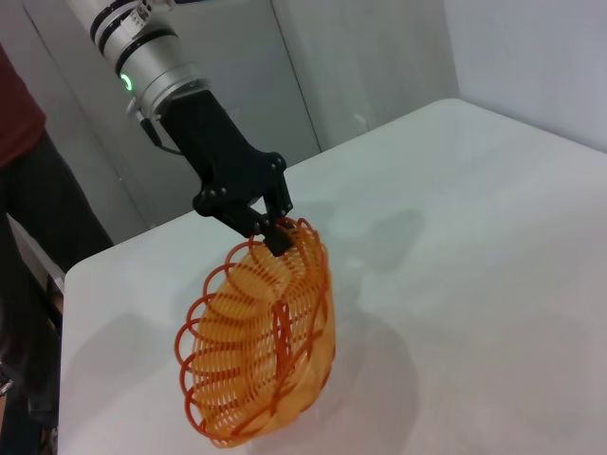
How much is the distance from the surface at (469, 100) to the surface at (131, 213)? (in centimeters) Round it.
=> 160 cm
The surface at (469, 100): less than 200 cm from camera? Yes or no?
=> Yes
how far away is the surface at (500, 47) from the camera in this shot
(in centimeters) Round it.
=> 73 cm
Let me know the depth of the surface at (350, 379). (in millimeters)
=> 464 mm
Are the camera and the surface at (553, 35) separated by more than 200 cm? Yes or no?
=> No
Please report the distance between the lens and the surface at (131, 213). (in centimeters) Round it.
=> 217 cm
